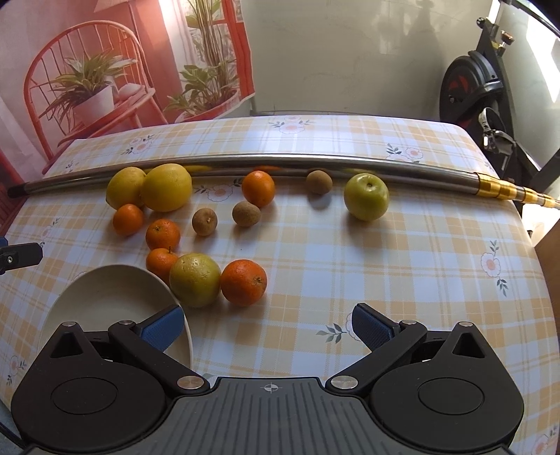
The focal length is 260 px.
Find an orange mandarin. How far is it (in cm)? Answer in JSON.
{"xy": [243, 282], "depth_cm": 20.5}
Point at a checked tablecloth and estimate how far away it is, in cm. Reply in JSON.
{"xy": [350, 266], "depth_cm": 23.5}
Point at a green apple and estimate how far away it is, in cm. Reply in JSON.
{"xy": [366, 196], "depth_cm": 23.3}
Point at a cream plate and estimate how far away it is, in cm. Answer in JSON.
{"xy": [105, 298], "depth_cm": 23.6}
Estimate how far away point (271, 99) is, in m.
1.27
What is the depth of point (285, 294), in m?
0.23
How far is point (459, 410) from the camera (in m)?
0.04
